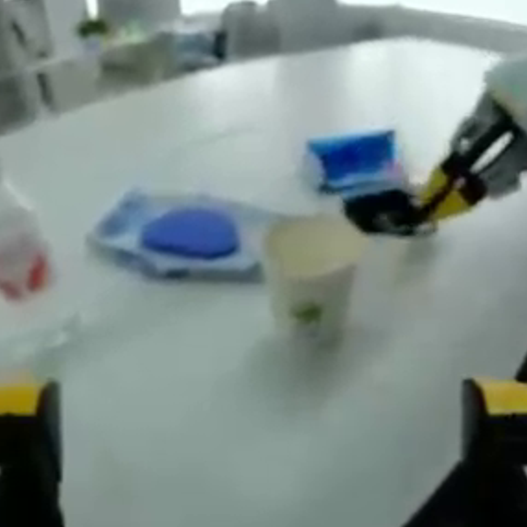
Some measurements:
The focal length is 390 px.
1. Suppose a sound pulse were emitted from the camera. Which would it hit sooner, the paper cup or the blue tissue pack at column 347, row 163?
The paper cup
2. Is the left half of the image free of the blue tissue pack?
Yes
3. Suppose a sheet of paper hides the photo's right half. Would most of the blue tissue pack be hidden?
Yes
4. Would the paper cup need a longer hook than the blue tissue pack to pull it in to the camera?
No
